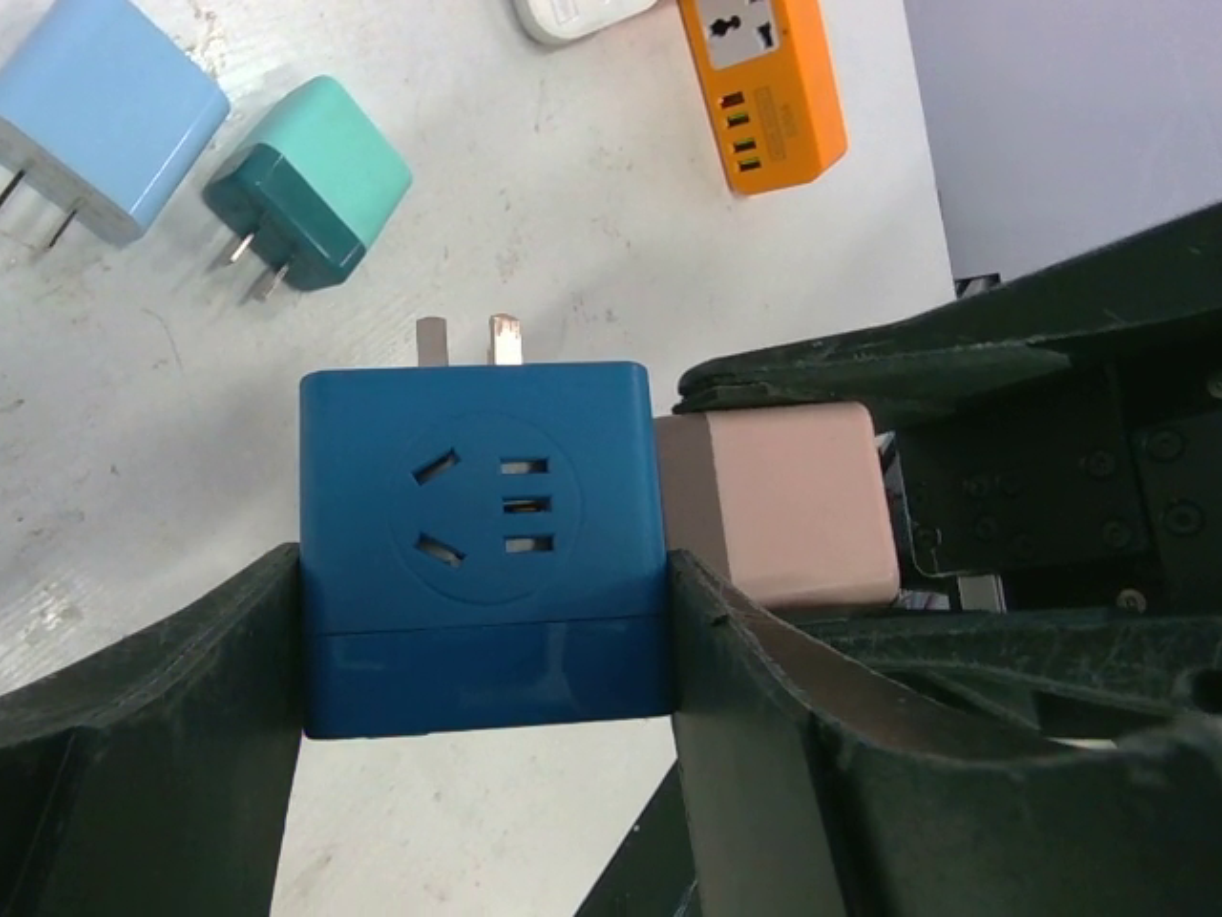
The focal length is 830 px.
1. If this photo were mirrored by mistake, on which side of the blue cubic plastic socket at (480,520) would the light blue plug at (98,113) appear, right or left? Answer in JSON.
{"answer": "right"}
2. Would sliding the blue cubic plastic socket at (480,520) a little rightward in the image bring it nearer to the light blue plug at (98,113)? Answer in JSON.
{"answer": "no"}
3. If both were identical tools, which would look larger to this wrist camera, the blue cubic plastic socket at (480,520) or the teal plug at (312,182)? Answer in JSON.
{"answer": "the blue cubic plastic socket"}
